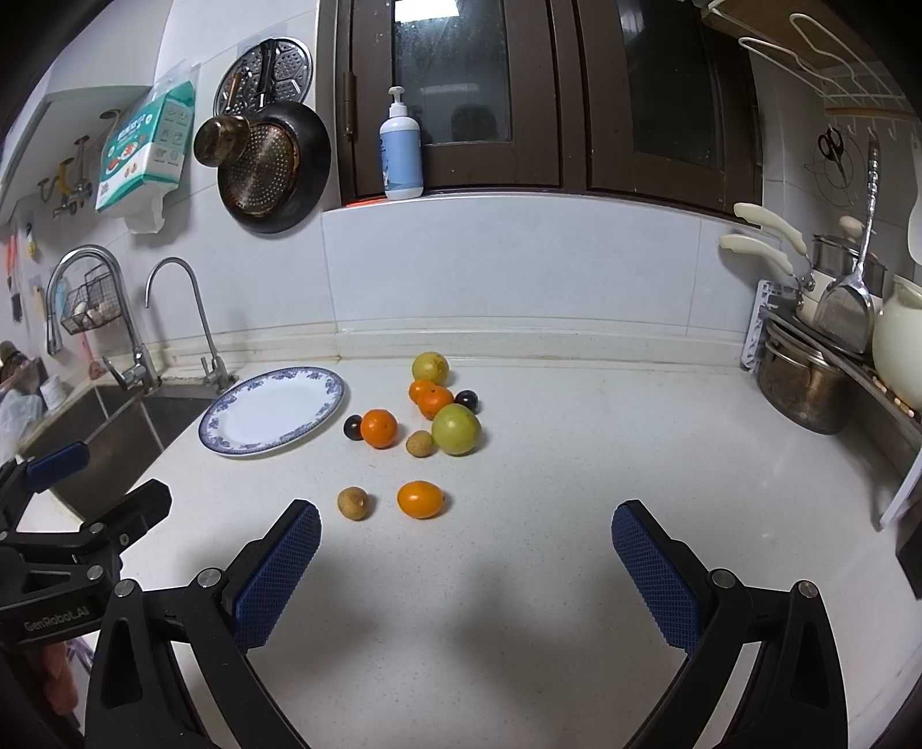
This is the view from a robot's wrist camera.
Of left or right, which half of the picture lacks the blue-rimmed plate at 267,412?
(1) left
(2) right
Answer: 2
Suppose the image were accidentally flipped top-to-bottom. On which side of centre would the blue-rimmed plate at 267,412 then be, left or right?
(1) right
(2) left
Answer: 2
